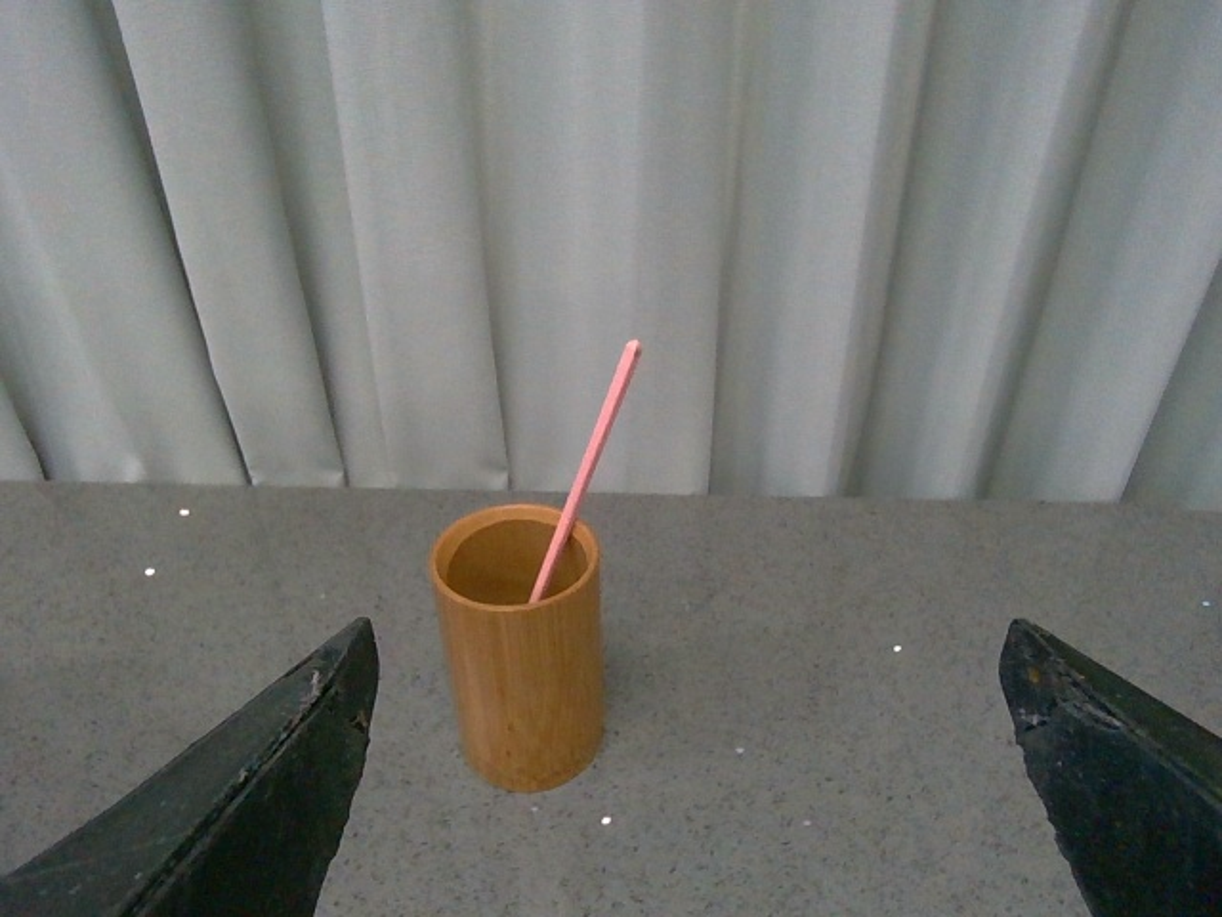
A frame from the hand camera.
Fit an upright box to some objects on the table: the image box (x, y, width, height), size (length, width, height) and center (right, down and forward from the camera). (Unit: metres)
1. brown cup: [430, 504, 173, 287]; [0.079, 0.079, 0.128]; [-0.045, 0.103, 0.396] m

